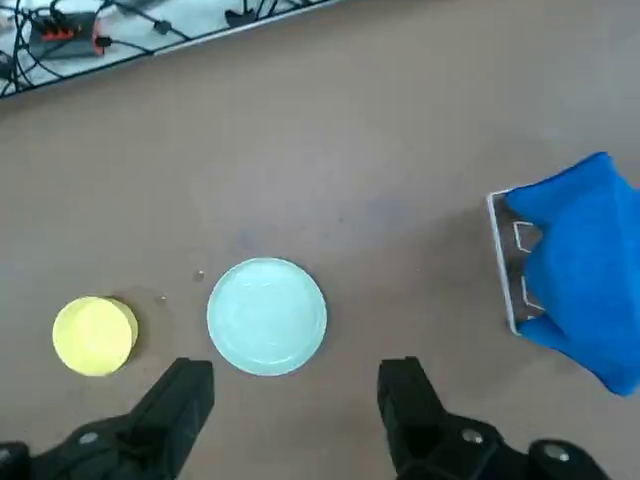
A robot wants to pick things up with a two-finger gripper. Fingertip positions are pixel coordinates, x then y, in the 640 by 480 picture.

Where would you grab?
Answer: [[300, 333], [324, 346]]

